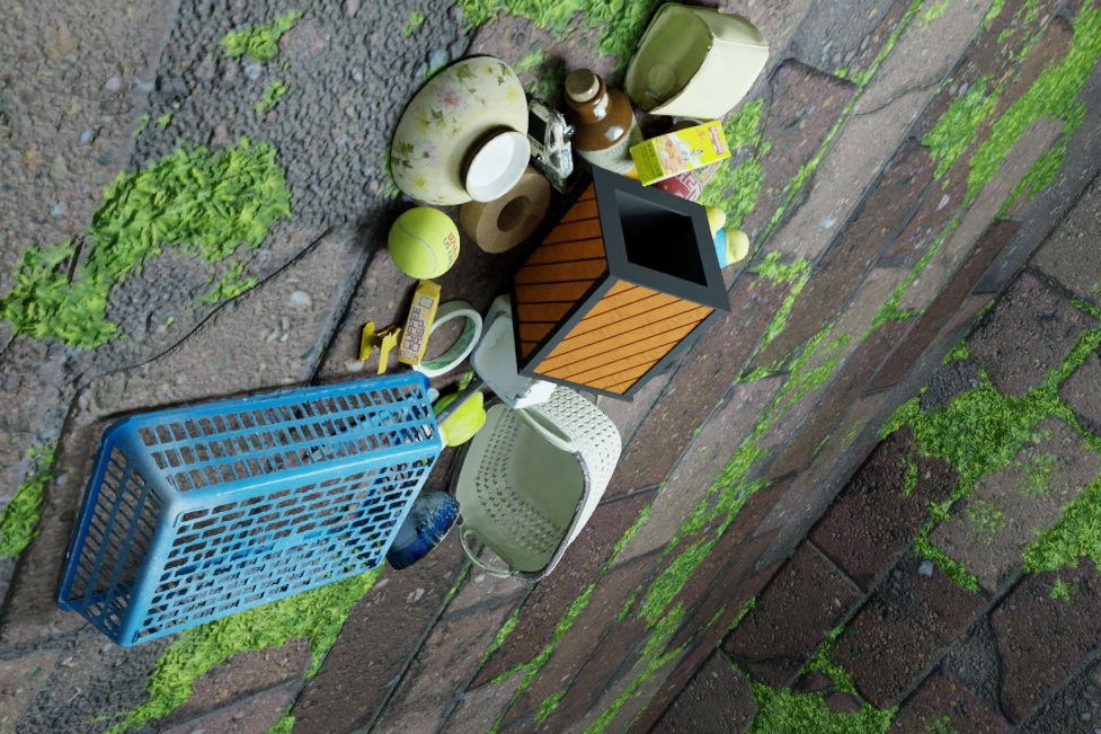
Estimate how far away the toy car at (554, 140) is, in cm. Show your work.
Edges: (528, 98), (565, 192)
Physical size ≈ 9.7 cm
Apparent size = √((565 - 528)² + (192 - 98)²) = 101 px
Focal length ≈ 1030 px
Depth = focal length × physical size / apparent size = 1030 × 9.7 / 101 = 98.9 cm
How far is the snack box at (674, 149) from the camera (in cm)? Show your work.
Edges: (635, 167), (725, 137)
Physical size ≈ 9.6 cm
Apparent size = √((725 - 635)² + (167 - 137)²) = 95 px
Depth = focal length × physical size / apparent size = 1030 × 9.6 / 95 = 104.1 cm
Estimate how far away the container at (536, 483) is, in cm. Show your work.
Edges: (578, 392), (482, 569)
Physical size ≈ 25.6 cm
Apparent size = √((578 - 482)² + (569 - 392)²) = 201 px
Depth = focal length × physical size / apparent size = 1030 × 25.6 / 201 = 131.2 cm
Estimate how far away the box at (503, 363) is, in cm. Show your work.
Edges: (495, 298), (547, 401)
Physical size ≈ 12.8 cm
Apparent size = √((547 - 495)² + (401 - 298)²) = 115 px
Depth = focal length × physical size / apparent size = 1030 × 12.8 / 115 = 114.6 cm
